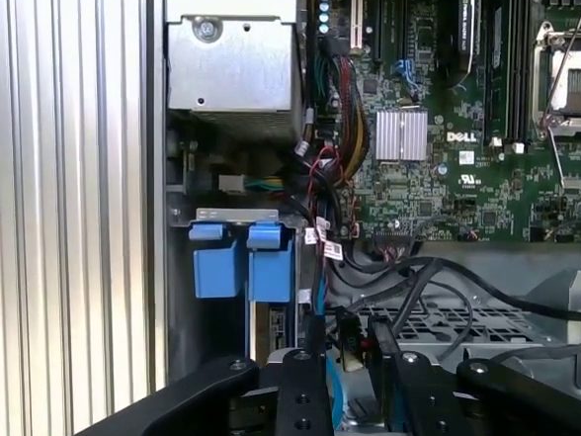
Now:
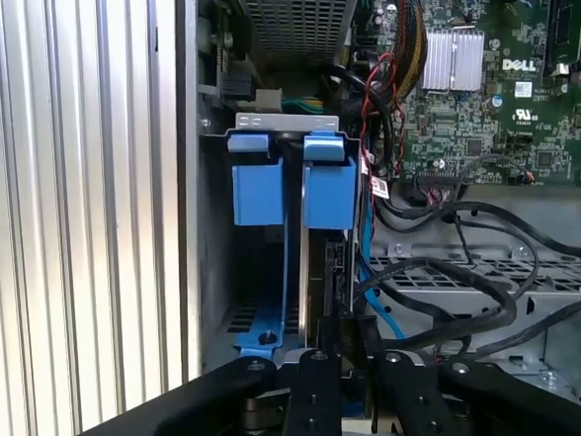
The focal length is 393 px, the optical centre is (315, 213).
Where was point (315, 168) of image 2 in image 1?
[257, 253]
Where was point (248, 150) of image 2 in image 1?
[205, 239]
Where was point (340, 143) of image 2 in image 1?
[277, 233]
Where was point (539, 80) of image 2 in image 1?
[479, 149]
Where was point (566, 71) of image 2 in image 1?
[500, 143]
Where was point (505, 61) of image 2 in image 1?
[449, 134]
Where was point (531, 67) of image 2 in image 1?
[472, 138]
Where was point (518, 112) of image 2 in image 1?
[463, 177]
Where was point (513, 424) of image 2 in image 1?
on the gripper
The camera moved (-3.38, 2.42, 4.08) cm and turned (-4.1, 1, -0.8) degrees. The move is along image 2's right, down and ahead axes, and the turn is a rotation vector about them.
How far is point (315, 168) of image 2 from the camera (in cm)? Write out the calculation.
Same point in image 1: (257, 253)
Lens distortion: small
With the camera's turn undone = (257, 253) rotated by (4.1, -1, 0.8) degrees = (250, 224)
Shift in x = 250 - 315 = -65 px
Pixels from centre = 250 - 315 = -65 px
Depth = (focal length * move right - pixels from centre * move ahead) / shift = (393 * (-3.38) - (-65) * 4.08) / (-65) = (-1328.34 - (-265.2)) / (-65) = -1063.14 / (-65) = 16.4 cm
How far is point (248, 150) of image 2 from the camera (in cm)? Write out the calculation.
Same point in image 1: (205, 239)
Lens distortion: small
With the camera's turn undone = (205, 239) rotated by (4.1, -1, 0.8) degrees = (198, 209)
Shift in y = 209 - 150 = 59 px
Pixels from centre = 209 - 213 = -4 px
Depth = (focal length * move down - pixels from centre * move ahead) / shift = (393 * 2.42 - (-4) * 4.08) / 59 = (951.06 - (-16.32)) / 59 = 967.38 / 59 = 16.4 cm
